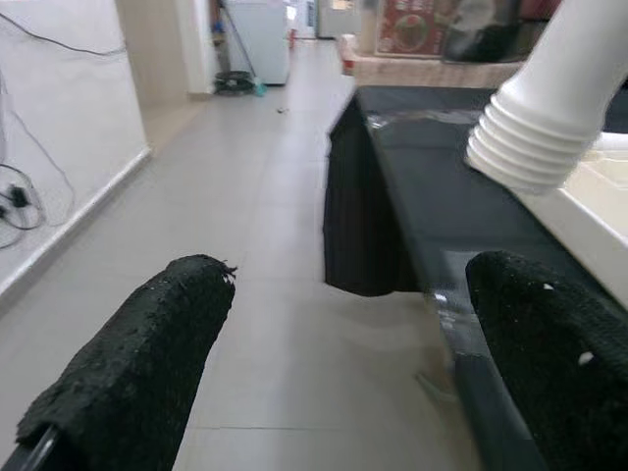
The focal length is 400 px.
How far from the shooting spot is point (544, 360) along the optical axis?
7.0 centimetres

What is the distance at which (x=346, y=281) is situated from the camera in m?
1.08

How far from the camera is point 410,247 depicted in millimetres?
336

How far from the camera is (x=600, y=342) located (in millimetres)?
60

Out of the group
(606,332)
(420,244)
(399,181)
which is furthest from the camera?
(399,181)

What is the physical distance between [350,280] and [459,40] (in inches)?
28.08

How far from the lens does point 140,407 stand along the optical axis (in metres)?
0.06

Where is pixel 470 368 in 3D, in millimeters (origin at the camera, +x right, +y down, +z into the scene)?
(88, 76, 227)

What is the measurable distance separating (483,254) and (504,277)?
0.01 m

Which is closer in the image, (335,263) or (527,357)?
(527,357)

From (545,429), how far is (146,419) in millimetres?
68

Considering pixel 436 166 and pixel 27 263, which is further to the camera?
pixel 27 263

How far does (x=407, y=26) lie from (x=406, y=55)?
0.08 meters

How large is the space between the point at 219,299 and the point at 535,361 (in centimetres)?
6.7

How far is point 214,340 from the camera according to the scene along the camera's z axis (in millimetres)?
95

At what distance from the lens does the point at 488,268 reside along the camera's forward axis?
0.09m

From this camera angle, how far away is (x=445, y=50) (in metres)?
1.09

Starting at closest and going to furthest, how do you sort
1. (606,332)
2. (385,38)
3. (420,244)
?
(606,332)
(420,244)
(385,38)

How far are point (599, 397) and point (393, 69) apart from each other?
118.5cm

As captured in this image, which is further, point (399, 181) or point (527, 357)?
point (399, 181)

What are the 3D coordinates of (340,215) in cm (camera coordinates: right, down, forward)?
(5.6, -5.0, 96.3)

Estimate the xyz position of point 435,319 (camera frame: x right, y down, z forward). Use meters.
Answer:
(0.079, 0.056, 0.266)

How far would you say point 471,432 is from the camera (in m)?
0.20
